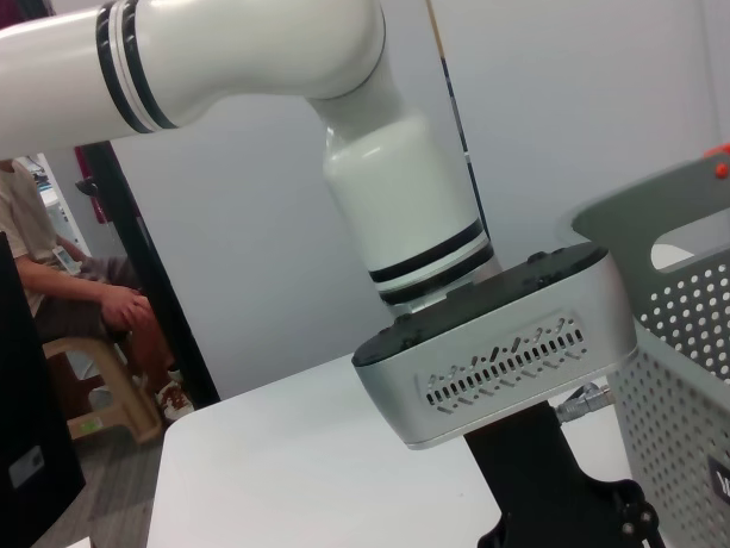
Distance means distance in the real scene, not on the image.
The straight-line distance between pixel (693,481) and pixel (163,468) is 19.4 inches.
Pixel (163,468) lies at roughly 27.1 inches from the camera.
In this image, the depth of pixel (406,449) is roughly 23.1 inches.
